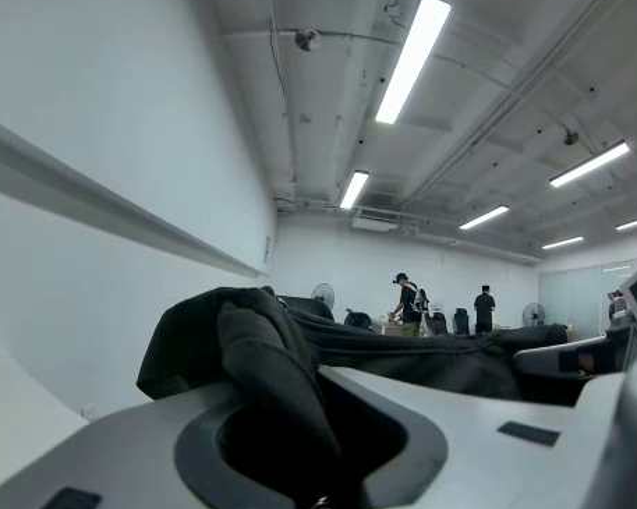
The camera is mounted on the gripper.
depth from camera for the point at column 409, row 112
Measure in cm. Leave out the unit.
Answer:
226.2
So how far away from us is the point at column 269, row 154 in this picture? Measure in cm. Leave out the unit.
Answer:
283.8
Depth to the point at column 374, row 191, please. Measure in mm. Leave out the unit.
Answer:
4171
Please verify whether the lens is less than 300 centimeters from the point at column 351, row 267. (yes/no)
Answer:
No
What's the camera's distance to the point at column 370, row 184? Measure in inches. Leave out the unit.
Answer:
155.7
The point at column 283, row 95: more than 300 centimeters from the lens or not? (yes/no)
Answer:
No
